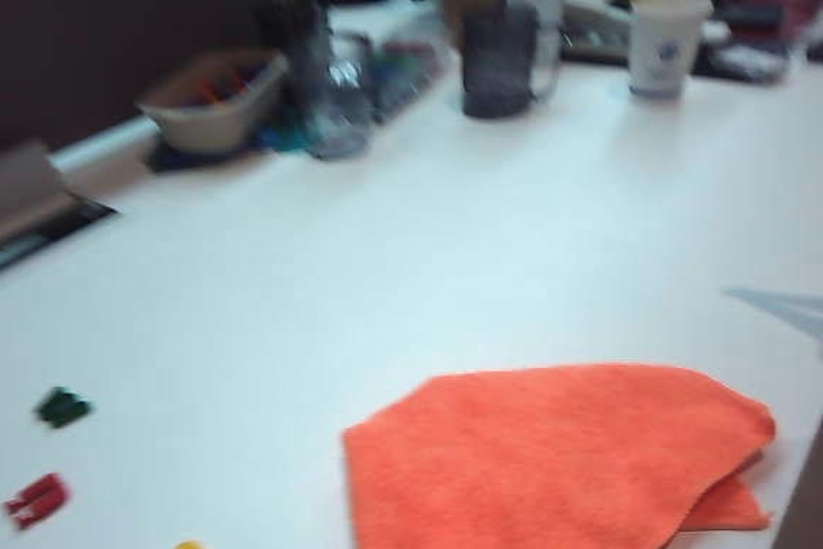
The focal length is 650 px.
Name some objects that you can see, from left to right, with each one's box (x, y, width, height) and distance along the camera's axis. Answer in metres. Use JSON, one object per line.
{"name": "red plastic piece", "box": [3, 473, 66, 57], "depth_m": 0.349}
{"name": "green plastic piece", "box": [34, 387, 41, 33], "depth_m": 0.404}
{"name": "green plastic piece", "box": [43, 392, 37, 29], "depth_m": 0.399}
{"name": "green plastic piece", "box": [47, 400, 45, 28], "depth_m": 0.400}
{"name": "beige basket", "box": [138, 49, 149, 105], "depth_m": 0.638}
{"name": "dark mug", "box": [462, 1, 97, 118], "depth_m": 0.649}
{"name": "white paper cup", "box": [629, 0, 83, 98], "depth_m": 0.624}

